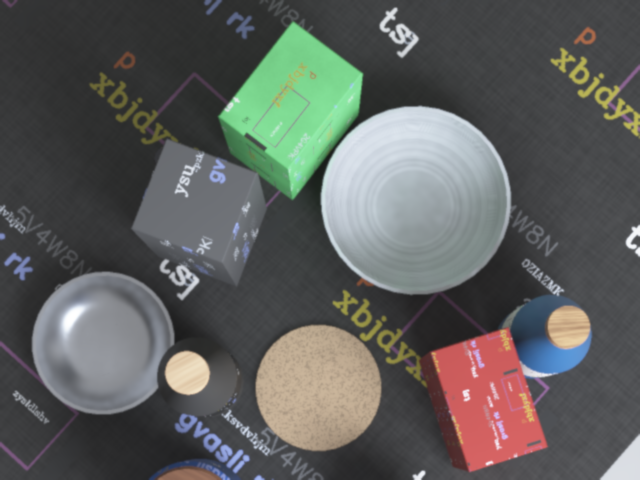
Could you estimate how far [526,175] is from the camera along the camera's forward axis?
1.497 meters

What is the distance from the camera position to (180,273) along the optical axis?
1489 mm

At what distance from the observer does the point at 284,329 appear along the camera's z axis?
4.868 feet

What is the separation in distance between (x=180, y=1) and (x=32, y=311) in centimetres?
29.4

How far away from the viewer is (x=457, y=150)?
1.482 m

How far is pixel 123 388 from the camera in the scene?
1470 mm

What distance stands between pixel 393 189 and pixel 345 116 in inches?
3.90

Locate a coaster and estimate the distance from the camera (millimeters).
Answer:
(318, 387), 1475 millimeters

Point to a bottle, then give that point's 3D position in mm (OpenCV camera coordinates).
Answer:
(549, 335), at (163, 68, 1254)

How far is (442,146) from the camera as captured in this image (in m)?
1.486

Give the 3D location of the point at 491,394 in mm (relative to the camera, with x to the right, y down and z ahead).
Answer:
(128, 115, 1310)

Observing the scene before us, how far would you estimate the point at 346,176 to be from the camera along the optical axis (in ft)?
4.848

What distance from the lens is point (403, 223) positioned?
58.63 inches

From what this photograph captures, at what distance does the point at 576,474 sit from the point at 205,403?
0.344 metres

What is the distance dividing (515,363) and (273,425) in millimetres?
251

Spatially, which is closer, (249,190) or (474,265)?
(249,190)

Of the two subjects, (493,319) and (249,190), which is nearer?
(249,190)

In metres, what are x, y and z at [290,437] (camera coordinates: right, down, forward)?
(-0.025, 0.165, 1.470)
